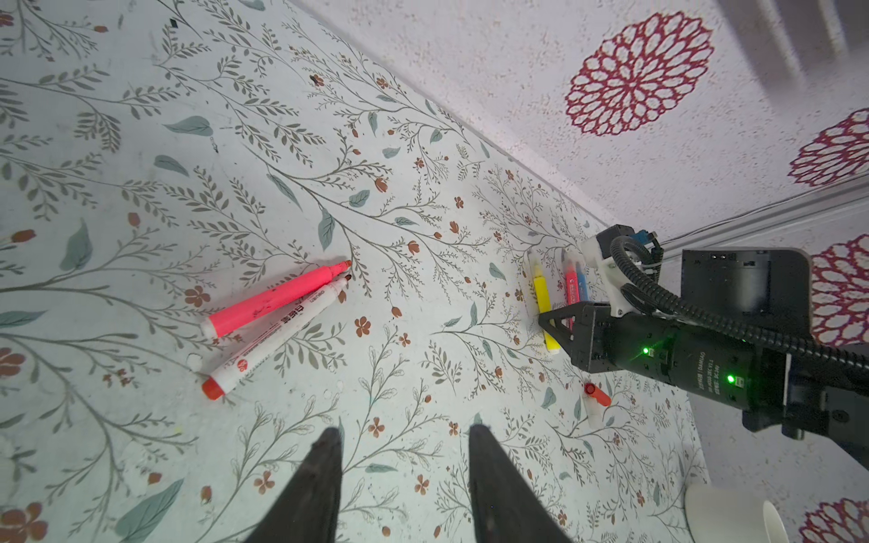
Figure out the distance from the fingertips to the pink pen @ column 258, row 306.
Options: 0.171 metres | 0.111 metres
0.171 metres
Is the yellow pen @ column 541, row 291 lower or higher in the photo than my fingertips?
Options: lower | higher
higher
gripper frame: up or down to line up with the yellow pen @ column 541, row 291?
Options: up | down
down
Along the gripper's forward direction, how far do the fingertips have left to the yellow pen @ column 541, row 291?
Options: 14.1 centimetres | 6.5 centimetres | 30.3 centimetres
30.3 centimetres
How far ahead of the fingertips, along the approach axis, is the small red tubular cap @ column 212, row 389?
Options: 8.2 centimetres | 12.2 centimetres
8.2 centimetres
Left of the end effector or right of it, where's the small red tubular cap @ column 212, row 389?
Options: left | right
left
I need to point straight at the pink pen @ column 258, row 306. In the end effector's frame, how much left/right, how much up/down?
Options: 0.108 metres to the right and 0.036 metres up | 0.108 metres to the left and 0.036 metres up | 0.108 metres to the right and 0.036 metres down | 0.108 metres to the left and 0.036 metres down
0.108 metres to the left and 0.036 metres down
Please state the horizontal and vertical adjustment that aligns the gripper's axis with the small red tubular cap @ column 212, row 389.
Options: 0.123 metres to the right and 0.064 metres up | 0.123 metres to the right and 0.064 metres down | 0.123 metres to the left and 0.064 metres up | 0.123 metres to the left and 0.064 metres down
0.123 metres to the left and 0.064 metres down
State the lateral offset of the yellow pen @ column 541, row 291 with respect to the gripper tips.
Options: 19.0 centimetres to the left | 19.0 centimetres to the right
19.0 centimetres to the right
